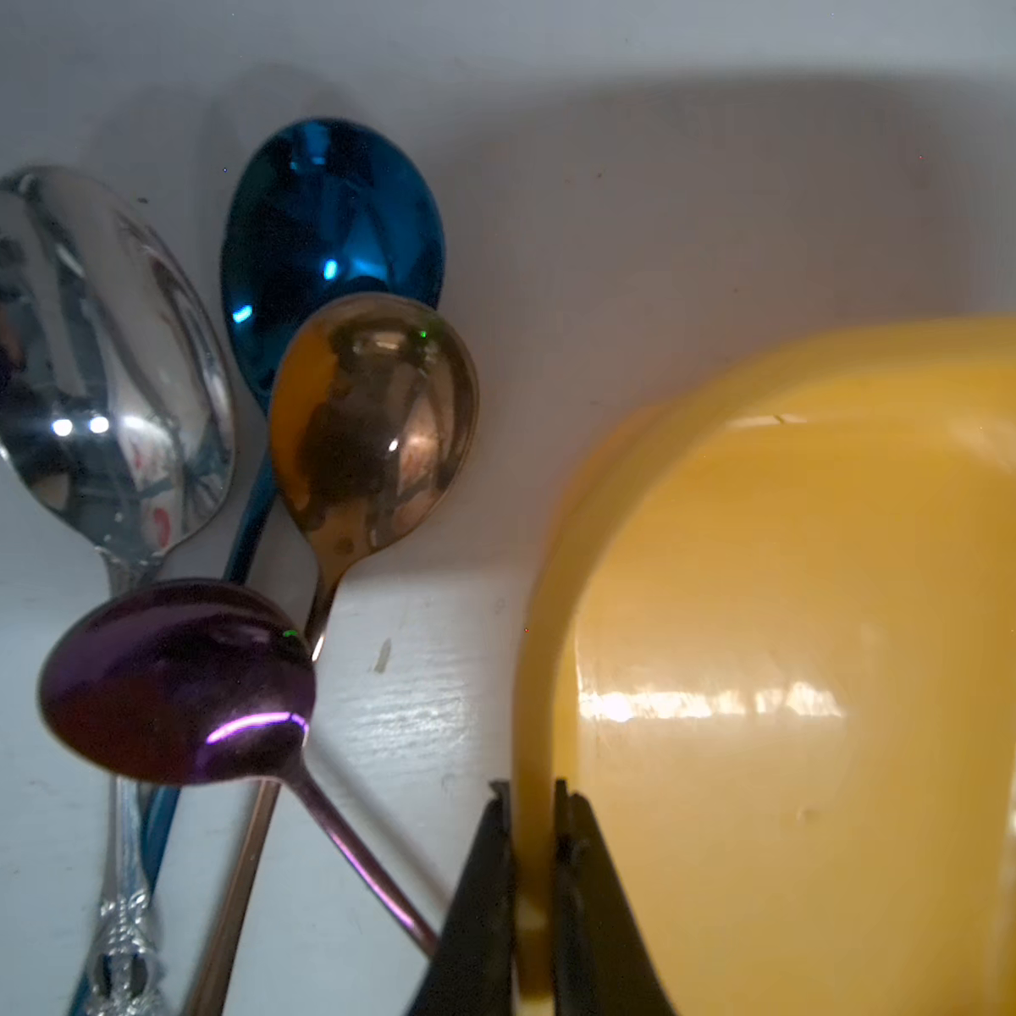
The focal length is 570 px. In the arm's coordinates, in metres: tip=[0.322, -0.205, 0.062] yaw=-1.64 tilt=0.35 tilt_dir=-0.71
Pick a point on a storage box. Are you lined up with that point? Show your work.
Storage box: at (868, 615)
Spot straight below the gripper: (533, 820)
Error right in the picture ≈ 0.096 m
Error up in the picture ≈ 0.013 m
Picture right, in the arm's axes = (cos(yaw), sin(yaw)) = (cos(-1.64), sin(-1.64)) = (-0.069, -0.998)
Picture up, in the arm's axes = (-sin(yaw), cos(yaw)) = (0.998, -0.069)
Move = error right · picture right + error up · picture up = 0.096 · (-0.069, -0.998) + 0.013 · (0.998, -0.069) = (0.006, -0.097) m
Target = tip + move = (0.322, -0.205) + (0.006, -0.097) = (0.328, -0.302) m
Length of the move = √(0.006² + (-0.097)²) = 0.097 m
Lined up (within 0.02 m)? 0.097 ≥ 0.02, so no
